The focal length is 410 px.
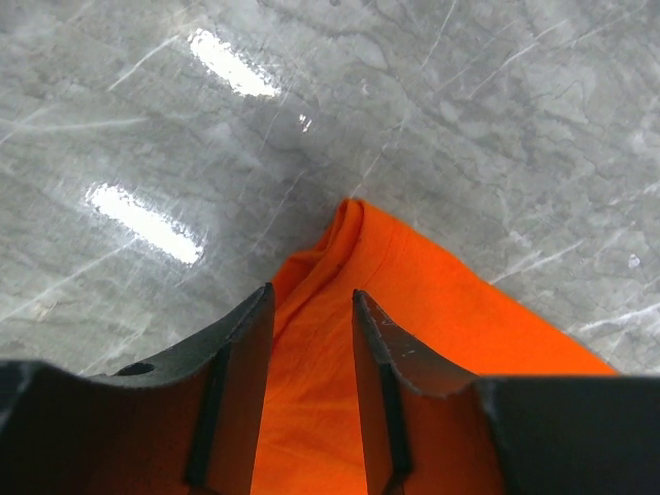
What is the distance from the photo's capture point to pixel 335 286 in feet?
0.566

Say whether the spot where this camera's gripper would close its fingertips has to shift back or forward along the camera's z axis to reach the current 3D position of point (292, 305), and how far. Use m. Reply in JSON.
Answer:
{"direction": "forward", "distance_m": 0.023}

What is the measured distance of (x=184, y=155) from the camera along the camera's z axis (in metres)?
0.151

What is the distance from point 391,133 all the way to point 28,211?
14.1 cm

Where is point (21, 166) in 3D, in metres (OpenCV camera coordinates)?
(-0.111, -0.030, 0.144)

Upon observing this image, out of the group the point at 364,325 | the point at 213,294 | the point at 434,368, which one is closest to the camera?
the point at 434,368

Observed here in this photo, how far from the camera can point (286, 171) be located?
15.9cm

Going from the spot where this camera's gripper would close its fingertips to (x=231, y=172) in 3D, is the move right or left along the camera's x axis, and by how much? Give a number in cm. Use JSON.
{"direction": "left", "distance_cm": 3.2}

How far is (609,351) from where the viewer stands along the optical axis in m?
0.214

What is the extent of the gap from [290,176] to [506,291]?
11.6cm

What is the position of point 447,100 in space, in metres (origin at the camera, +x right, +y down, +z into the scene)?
(0.048, -0.060, 0.162)

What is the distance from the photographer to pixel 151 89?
0.143 m

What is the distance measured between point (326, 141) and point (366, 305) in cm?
7.1

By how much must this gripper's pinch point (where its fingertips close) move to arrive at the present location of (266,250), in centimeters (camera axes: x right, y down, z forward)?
(-2.0, -1.8, 1.8)

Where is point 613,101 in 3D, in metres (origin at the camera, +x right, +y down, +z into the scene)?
(0.124, -0.065, 0.173)

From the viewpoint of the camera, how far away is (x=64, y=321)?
16.2cm

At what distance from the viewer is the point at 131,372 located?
0.072m

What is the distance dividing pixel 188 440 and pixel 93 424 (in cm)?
2.2

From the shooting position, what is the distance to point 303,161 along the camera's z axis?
0.523ft

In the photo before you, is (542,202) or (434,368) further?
(542,202)

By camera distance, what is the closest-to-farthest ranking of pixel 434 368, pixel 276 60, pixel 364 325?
pixel 434 368 < pixel 364 325 < pixel 276 60

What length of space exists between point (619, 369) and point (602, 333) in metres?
0.028

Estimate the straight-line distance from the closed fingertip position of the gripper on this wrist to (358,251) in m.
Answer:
0.032

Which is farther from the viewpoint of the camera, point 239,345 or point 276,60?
point 276,60

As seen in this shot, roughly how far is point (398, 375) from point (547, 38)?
15.9 cm

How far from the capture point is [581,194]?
184 mm

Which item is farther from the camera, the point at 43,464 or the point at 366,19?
the point at 366,19
